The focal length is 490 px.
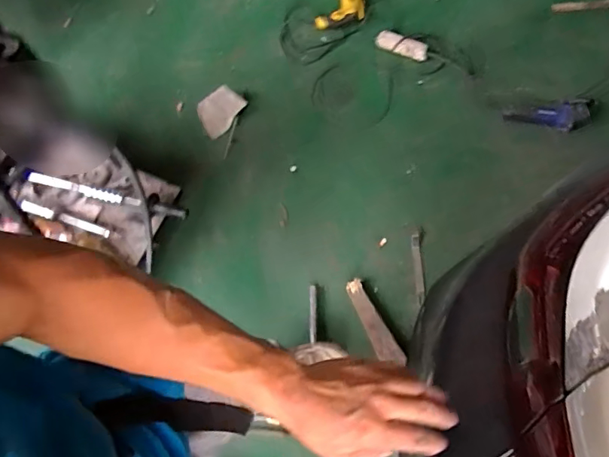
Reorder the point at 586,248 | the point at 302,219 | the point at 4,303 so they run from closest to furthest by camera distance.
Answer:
1. the point at 4,303
2. the point at 586,248
3. the point at 302,219

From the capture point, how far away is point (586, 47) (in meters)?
1.698

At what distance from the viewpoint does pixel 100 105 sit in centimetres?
176.8

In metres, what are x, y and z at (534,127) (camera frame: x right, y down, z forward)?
(0.765, -0.335, 1.574)

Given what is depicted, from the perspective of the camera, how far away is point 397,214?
1492 mm

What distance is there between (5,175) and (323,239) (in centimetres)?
83.7

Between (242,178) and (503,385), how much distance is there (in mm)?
1248

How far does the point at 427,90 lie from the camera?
1.691 m

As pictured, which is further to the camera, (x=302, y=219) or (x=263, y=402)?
(x=302, y=219)

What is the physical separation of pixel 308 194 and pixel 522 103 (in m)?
0.823

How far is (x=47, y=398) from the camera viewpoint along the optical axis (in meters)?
0.387

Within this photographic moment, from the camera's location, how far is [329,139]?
1632 mm

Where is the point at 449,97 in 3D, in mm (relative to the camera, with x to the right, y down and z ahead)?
(509, -460, 1672)

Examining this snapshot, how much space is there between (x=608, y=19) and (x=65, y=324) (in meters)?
2.096

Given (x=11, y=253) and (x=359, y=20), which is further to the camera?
(x=359, y=20)

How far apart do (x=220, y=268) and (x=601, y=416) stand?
1.256 meters

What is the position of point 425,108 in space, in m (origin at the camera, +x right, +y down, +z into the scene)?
(0.418, -0.416, 1.653)

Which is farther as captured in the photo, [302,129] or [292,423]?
[302,129]

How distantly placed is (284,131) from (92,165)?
2.028 feet

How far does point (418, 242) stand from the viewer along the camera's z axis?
1.437m

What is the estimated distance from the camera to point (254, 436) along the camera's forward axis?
1.290 m

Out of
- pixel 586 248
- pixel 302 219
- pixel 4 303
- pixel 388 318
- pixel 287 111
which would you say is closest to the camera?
pixel 4 303

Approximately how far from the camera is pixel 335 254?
145.2 centimetres
